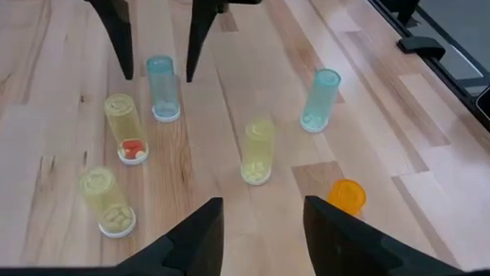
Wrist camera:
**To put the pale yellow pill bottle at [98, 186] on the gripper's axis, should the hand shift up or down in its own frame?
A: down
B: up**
A

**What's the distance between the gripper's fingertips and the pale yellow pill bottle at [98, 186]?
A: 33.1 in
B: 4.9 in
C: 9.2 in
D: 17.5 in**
B

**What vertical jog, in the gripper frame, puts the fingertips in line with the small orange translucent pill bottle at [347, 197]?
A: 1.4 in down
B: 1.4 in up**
A

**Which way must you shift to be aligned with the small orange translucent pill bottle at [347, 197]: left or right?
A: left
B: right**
B

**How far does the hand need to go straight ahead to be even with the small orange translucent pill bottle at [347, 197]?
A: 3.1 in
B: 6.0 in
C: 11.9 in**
A

